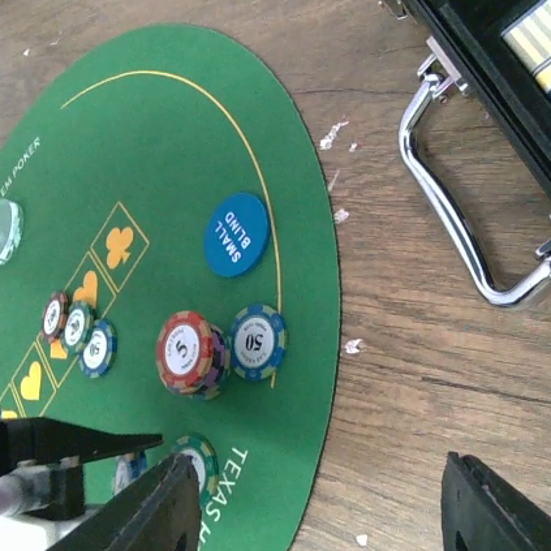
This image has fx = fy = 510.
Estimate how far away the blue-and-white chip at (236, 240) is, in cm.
30.2
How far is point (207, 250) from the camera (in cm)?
29.9
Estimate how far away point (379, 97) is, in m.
0.255
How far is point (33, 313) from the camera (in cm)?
41.0
